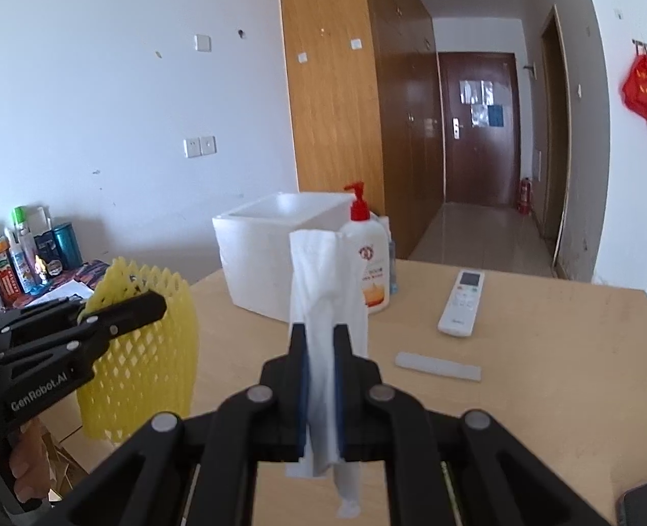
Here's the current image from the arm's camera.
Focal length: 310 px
<question>Along the viewing direction, how far away is the spot at pixel 341,475?</question>
<answer>4.0 in.</answer>
<question>Does the spot at pixel 145,39 or the spot at pixel 543,71 sit farther from the camera?</question>
<answer>The spot at pixel 543,71.</answer>
<question>Give me the depth of the spot at pixel 477,46.</question>
<answer>112.6 in.</answer>
<question>Kindly provide the distance between the spot at pixel 409,508 and the spot at pixel 487,167.</question>
<answer>166.3 in.</answer>
<question>Length of the straight line joining the spot at pixel 543,71 and the spot at pixel 477,46?</question>
<answer>48.4 in.</answer>
